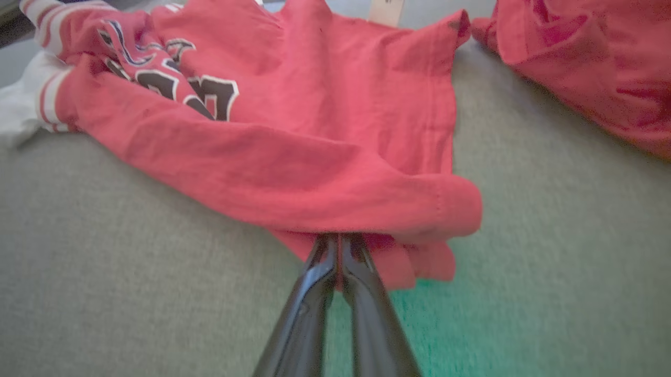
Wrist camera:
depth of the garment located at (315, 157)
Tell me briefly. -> Close to 0.110 m.
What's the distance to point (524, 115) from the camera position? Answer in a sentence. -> It's about 0.157 m away.
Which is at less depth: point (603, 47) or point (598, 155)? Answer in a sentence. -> Point (603, 47) is the nearer one.
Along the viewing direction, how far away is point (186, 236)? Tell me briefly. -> Estimated at 0.136 m.
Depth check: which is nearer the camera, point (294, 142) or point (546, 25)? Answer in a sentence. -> Point (294, 142) is closest.
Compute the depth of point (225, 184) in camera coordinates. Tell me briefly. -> About 0.120 m.
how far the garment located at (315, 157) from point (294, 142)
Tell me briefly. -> approx 0.011 m
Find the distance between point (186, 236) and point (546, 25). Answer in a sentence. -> I'd say 0.227 m.
